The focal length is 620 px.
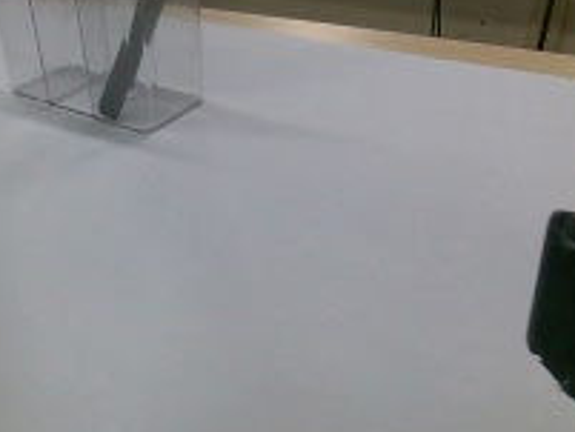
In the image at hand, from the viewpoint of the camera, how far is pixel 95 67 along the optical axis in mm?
336

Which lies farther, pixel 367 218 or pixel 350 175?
pixel 350 175

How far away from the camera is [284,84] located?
1.323 feet

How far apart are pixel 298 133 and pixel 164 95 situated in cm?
7.9

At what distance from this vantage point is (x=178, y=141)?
0.340 m

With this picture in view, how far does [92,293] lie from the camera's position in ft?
0.774

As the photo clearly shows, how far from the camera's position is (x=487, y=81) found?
40.3 cm

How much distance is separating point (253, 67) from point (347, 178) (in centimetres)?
15.4

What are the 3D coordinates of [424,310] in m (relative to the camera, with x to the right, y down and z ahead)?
(0.047, 0.033, 0.236)

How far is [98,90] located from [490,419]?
257 mm

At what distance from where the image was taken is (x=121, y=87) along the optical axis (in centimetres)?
33.4

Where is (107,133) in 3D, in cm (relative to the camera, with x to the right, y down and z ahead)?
(-10.4, -4.8, 34.8)

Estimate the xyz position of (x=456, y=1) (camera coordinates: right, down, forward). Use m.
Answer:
(0.371, -0.484, 1.465)

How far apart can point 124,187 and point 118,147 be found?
42 millimetres

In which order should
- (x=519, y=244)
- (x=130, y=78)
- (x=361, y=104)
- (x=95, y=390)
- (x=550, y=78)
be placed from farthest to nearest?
(x=550, y=78) > (x=361, y=104) > (x=130, y=78) > (x=519, y=244) > (x=95, y=390)

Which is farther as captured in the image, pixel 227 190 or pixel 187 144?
pixel 187 144

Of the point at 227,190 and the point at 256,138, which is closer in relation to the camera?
the point at 227,190

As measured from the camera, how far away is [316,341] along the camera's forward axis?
8.70 inches

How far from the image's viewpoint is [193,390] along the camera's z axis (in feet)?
0.657

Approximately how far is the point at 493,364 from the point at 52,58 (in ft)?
0.924

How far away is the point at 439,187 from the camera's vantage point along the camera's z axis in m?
0.305

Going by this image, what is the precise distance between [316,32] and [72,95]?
0.264 metres

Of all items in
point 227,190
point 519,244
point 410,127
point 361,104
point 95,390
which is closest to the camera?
point 95,390
